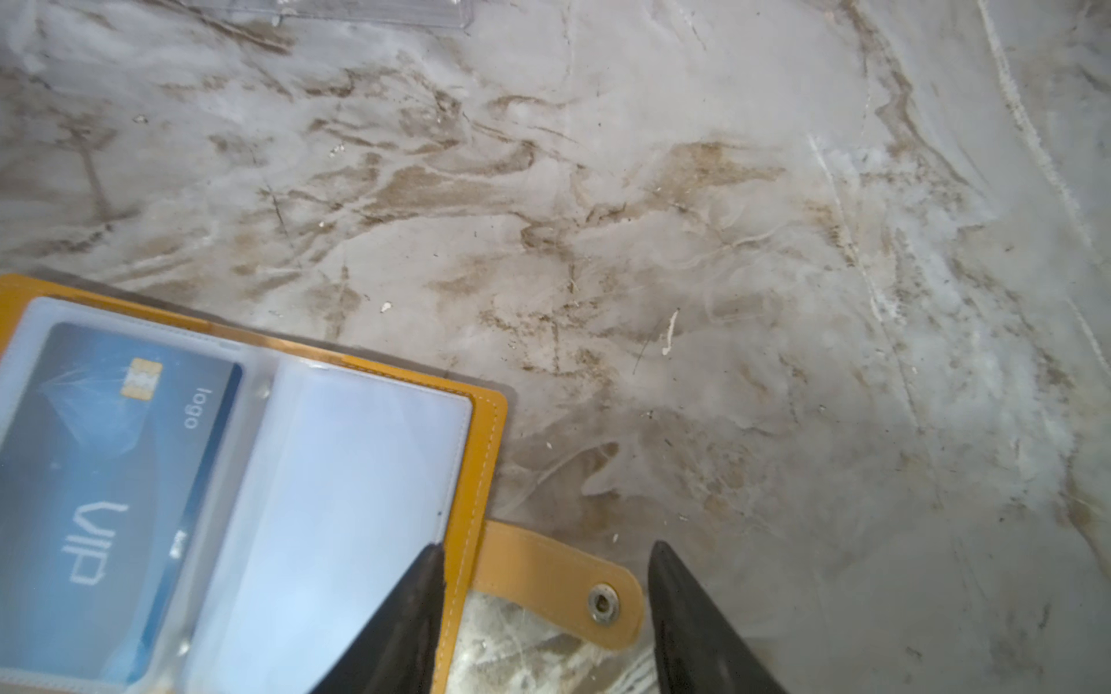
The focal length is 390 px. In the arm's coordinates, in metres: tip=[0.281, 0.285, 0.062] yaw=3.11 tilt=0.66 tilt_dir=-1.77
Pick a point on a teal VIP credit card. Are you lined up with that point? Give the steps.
Teal VIP credit card: at (110, 446)
Where the gripper would land if lowered straight down: (526, 518)
Gap right in the picture ≈ -0.123 m
Gap up in the picture ≈ 0.026 m
Picture right, in the arm's axes = (cos(yaw), sin(yaw)) = (cos(3.11), sin(3.11)) = (-1.000, 0.032)
Picture up, in the arm's axes = (-sin(yaw), cos(yaw)) = (-0.032, -1.000)
Move = gap right * picture right + gap up * picture up = -0.123 * (-1.000, 0.032) + 0.026 * (-0.032, -1.000) = (0.122, -0.030) m
New position = tip + move = (0.281, 0.285) + (0.122, -0.030) = (0.403, 0.255) m
Distance to move = sqrt(0.122^2 + (-0.030)^2) = 0.126 m
Lined up (within 0.02 m)? 0.126 >= 0.02, so no
